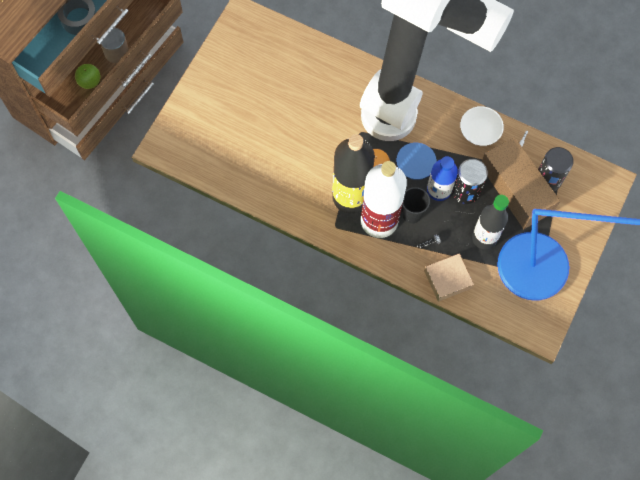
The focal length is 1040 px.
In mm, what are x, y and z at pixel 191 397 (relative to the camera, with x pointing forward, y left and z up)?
(3184, 395, -484)

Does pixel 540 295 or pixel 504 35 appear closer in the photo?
pixel 540 295

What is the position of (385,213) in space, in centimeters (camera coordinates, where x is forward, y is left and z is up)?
(227.4, -14.4, 5.8)

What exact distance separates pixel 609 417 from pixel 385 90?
4.620 feet

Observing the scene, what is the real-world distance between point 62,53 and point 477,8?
1.305 meters

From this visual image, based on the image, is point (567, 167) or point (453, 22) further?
point (567, 167)

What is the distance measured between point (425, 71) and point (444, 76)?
6.8 centimetres

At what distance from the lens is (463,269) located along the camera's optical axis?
236.7 centimetres

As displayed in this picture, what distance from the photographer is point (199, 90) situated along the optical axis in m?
2.552

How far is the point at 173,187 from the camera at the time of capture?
341.6cm

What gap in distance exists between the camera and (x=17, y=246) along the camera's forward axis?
131.65 inches

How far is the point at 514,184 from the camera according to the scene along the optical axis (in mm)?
2392

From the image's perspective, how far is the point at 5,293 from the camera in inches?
129.56

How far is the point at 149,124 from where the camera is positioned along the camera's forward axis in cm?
349.2

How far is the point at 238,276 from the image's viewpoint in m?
3.315

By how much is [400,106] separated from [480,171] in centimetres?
23.8

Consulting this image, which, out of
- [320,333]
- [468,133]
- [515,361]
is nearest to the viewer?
[320,333]
